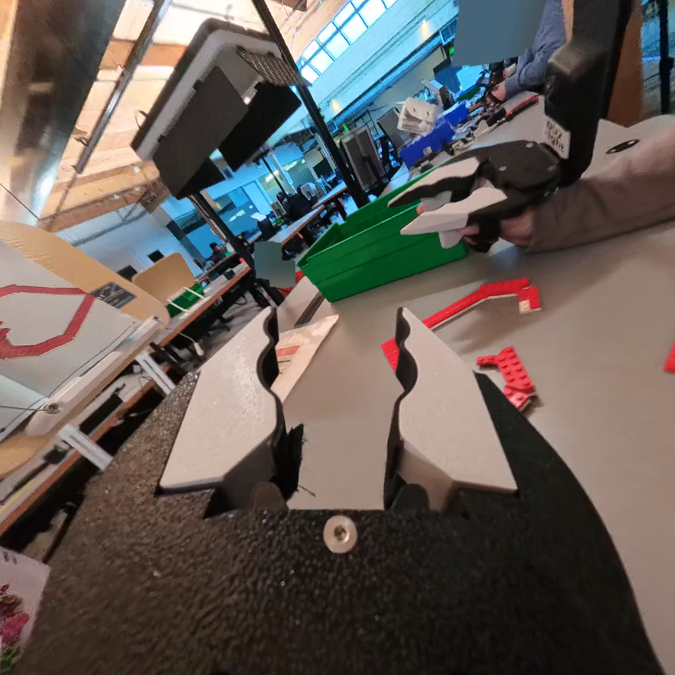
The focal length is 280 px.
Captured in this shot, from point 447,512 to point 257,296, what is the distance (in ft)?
8.226

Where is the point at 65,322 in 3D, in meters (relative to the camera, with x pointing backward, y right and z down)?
(-0.316, -0.303, -0.017)

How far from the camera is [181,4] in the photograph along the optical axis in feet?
11.369

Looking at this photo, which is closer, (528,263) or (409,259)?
(528,263)

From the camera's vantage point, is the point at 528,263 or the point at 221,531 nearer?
the point at 221,531

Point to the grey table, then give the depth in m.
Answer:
(602, 350), 0.205 m

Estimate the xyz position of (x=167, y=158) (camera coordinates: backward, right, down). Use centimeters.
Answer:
(-51.0, -30.6, -32.2)

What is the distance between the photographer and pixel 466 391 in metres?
0.085

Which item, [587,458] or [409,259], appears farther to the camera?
[409,259]

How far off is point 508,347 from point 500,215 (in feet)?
0.430

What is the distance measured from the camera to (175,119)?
47.0cm

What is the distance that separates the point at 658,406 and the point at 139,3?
16.919ft

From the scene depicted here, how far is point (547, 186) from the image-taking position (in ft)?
0.890

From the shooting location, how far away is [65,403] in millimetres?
262

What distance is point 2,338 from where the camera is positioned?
0.271 metres

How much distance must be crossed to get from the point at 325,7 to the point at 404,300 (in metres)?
6.887

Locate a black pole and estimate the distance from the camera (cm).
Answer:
(314, 104), 136.0 cm

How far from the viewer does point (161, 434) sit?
71 mm

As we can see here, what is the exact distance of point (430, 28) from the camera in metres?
4.840
